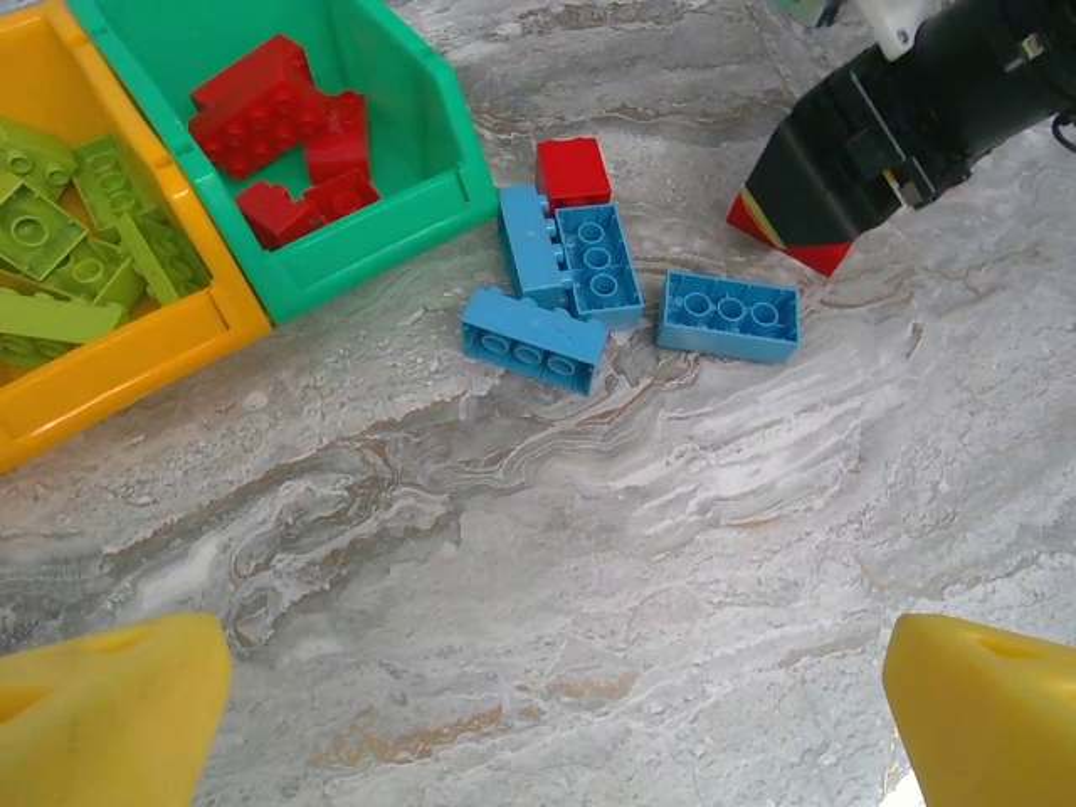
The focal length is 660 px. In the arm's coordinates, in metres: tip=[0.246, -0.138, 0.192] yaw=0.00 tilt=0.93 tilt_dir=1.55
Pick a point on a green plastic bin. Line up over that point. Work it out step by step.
Green plastic bin: at (162, 46)
Going straight down, the gripper lands at: (540, 713)
Offset right in the image ≈ -0.193 m
Offset up in the image ≈ 0.299 m
Image right, in the arm's axes = (cos(yaw), sin(yaw)) = (cos(0.00), sin(0.00)) = (1.000, 0.000)
Image up, in the arm's axes = (-sin(yaw), cos(yaw)) = (0.000, 1.000)
Move = offset right * image right + offset up * image up = -0.193 * (1.000, 0.000) + 0.299 * (0.000, 1.000) = (-0.193, 0.299) m
Target = tip + move = (0.246, -0.138) + (-0.193, 0.299) = (0.053, 0.161) m
Distance to move = sqrt((-0.193)^2 + 0.299^2) = 0.356 m
Lined up to begin with (within 0.02 m)? 0.356 >= 0.02, so no
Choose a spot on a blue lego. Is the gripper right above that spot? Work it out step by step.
Blue lego: at (513, 335)
Going straight down, the gripper lands at: (540, 713)
Offset right in the image ≈ -0.013 m
Offset up in the image ≈ 0.148 m
Image right, in the arm's axes = (cos(yaw), sin(yaw)) = (cos(0.00), sin(0.00)) = (1.000, 0.000)
Image up, in the arm's axes = (-sin(yaw), cos(yaw)) = (0.000, 1.000)
Move = offset right * image right + offset up * image up = -0.013 * (1.000, 0.000) + 0.148 * (0.000, 1.000) = (-0.013, 0.148) m
Target = tip + move = (0.246, -0.138) + (-0.013, 0.148) = (0.233, 0.010) m
Distance to move = sqrt((-0.013)^2 + 0.148^2) = 0.149 m
Lined up (within 0.02 m)? 0.149 >= 0.02, so no
